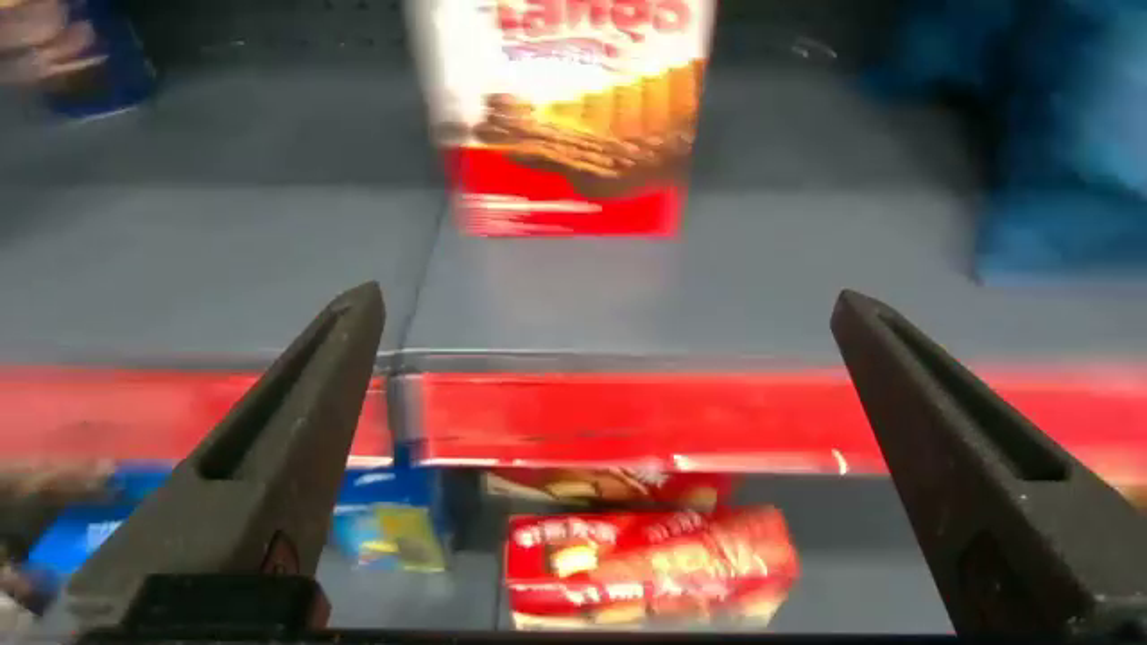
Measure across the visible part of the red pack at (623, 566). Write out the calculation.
Physical size ≈ 24.0 cm
Opposite edges: (505, 569), (798, 564)
Apparent size = √((798 - 505)² + (569 - 564)²) = 293 px
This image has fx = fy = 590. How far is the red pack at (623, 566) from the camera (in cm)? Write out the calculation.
Distance from the camera = focal length × physical size / apparent size = 590 × 24.0 / 293 = 48.3 cm
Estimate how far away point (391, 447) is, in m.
0.240
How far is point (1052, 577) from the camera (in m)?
0.066
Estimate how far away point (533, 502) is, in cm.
60.7
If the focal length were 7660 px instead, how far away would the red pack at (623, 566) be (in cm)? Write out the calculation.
Distance from the camera = focal length × physical size / apparent size = 7660 × 24.0 / 293 = 627.4 cm
